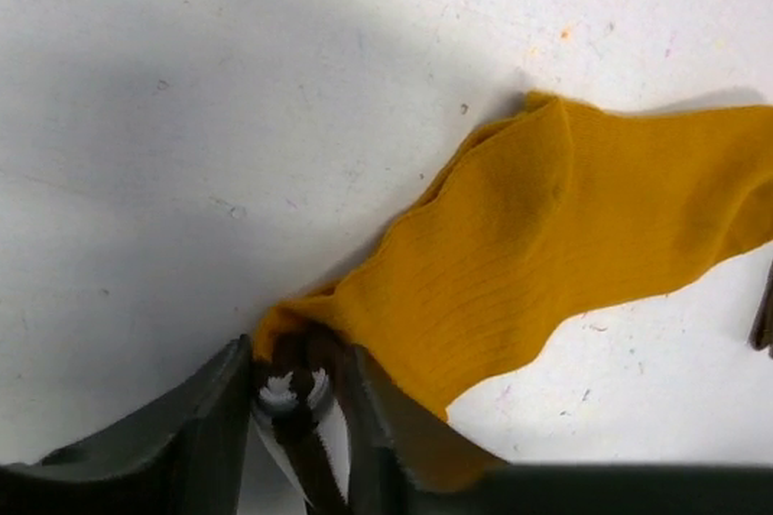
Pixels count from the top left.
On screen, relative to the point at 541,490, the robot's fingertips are higher.
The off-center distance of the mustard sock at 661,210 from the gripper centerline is 14.4 centimetres to the right.
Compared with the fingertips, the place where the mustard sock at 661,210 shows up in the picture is higher.
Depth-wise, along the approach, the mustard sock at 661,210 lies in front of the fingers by 9.0 centimetres.
